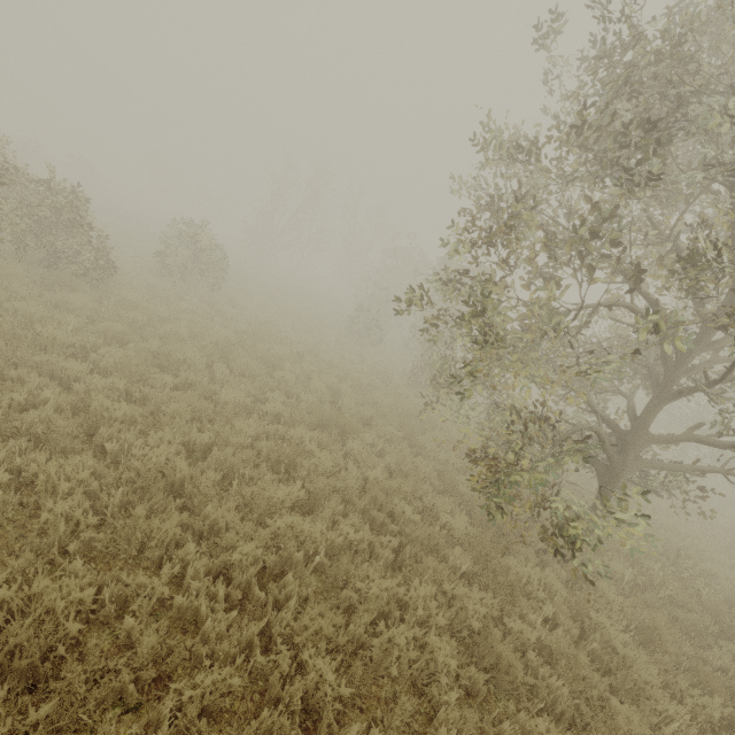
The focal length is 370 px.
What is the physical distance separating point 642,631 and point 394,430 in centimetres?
581

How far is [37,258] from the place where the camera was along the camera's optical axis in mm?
10805

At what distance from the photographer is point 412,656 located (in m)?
3.90

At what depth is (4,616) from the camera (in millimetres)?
2982

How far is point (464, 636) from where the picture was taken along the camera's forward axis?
4906 mm

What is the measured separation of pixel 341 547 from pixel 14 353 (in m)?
6.50

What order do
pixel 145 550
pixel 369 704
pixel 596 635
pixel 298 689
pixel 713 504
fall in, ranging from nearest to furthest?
pixel 298 689 < pixel 369 704 < pixel 145 550 < pixel 596 635 < pixel 713 504

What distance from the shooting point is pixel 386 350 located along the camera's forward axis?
20.2 metres

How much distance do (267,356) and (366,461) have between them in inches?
198

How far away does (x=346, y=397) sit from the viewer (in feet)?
35.0

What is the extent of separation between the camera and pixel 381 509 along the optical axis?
6.61 m

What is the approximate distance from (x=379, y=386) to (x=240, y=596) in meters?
9.68

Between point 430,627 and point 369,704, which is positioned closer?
point 369,704

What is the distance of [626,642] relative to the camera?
5.71 meters

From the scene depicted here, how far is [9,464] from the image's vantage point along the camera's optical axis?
4164mm

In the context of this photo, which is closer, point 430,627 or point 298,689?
point 298,689

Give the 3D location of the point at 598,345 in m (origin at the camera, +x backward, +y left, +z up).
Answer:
(-9.62, -6.06, 0.59)

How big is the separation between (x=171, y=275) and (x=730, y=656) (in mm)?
19273

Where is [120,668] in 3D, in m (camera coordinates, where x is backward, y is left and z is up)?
(-3.02, 2.03, -2.47)

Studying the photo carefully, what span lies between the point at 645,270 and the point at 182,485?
6.77 meters

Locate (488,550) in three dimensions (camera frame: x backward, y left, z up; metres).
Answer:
(-6.17, -2.03, -3.08)

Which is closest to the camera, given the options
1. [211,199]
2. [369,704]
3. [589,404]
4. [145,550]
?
[369,704]

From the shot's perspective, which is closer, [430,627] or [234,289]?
[430,627]
